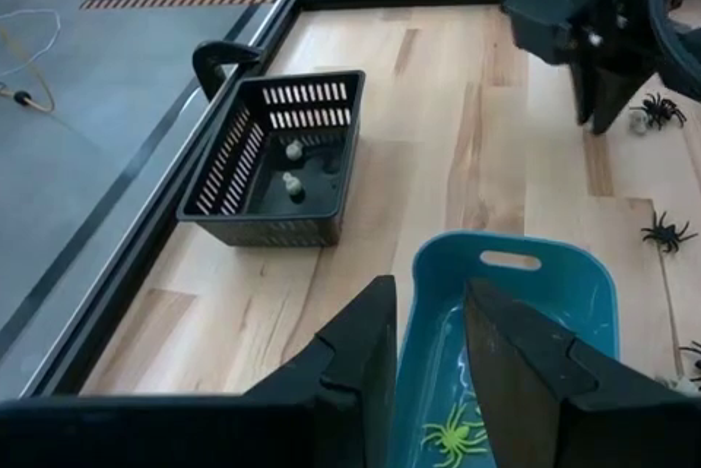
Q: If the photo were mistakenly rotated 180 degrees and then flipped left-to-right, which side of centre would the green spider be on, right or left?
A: Right.
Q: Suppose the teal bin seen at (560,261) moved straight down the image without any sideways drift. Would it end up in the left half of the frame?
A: No.
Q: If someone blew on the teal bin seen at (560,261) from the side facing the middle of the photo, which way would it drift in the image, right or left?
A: Right.
